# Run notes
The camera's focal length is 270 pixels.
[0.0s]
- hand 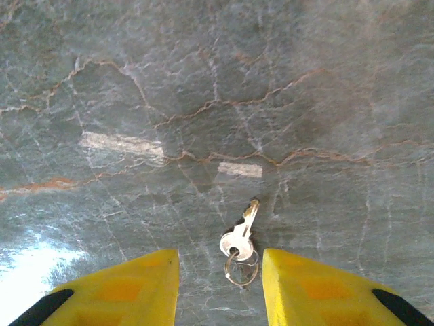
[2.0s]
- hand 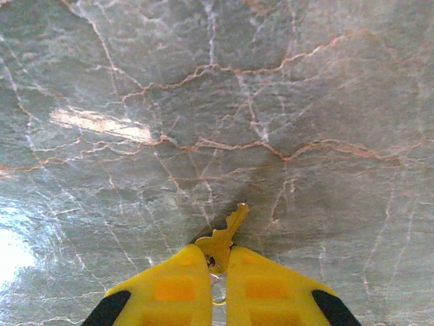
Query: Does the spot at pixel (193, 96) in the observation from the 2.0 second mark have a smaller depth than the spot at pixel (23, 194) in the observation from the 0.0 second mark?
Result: yep
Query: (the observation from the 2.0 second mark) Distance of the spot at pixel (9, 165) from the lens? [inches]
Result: about 3.0 in
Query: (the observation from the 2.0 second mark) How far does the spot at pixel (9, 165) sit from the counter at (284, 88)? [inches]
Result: about 3.2 in
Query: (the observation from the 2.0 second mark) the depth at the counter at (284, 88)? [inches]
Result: about 2.4 in
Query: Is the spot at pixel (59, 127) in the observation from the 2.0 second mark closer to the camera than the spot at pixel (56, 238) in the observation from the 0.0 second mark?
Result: yep
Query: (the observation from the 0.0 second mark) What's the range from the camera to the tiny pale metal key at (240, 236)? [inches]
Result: about 4.3 in
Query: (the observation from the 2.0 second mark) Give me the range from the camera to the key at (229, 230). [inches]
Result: about 3.4 in
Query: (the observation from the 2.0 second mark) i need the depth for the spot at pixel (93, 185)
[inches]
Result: about 3.1 in
